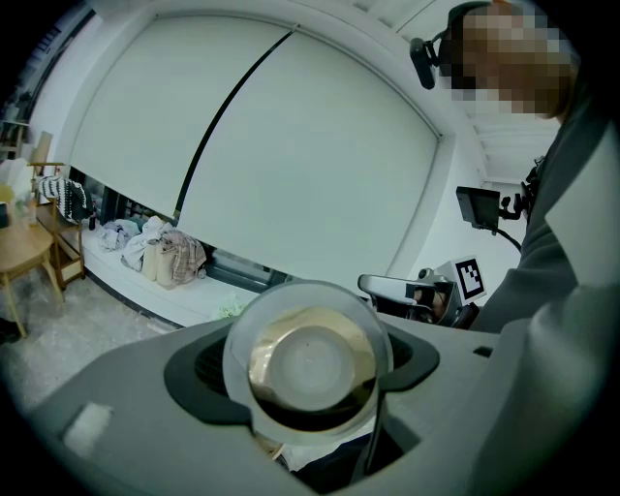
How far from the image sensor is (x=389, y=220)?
1190mm

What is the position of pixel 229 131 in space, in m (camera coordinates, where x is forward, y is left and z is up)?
(0.725, 0.510, 0.740)

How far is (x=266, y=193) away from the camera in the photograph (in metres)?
0.901

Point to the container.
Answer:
[308, 360]

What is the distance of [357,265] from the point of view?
122.5 centimetres

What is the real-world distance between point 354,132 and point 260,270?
139.3 cm

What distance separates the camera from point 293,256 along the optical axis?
105.8 cm

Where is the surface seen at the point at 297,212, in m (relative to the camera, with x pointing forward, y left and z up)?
(0.983, 0.074, 0.232)

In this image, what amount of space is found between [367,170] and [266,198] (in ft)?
2.583

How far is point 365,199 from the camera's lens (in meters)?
1.078

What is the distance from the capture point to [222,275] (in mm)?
1071

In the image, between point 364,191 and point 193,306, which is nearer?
point 193,306

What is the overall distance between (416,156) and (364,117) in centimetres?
63.9

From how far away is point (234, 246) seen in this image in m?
0.940

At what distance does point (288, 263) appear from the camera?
1.063 metres

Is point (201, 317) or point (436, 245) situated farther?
point (436, 245)

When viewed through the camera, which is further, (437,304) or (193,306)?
(193,306)

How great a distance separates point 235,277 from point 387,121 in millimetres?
1854
